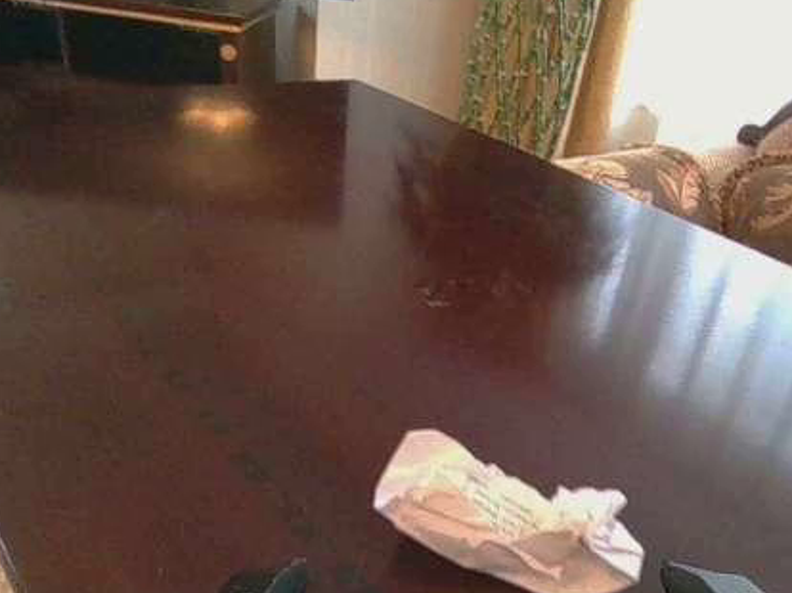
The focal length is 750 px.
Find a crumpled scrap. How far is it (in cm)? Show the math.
Pixel: (506, 515)
Opposite edges: (378, 477), (642, 565)
Span in pixels = sqrt((642 - 378)^2 + (565 - 477)^2) = 278 px
Physical span ≈ 8.2 cm
Depth = focal length * physical span / span in pixels = 750 * 8.2 / 278 = 22.1 cm
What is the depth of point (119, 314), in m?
0.33
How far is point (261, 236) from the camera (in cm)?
42.1
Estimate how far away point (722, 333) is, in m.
0.40
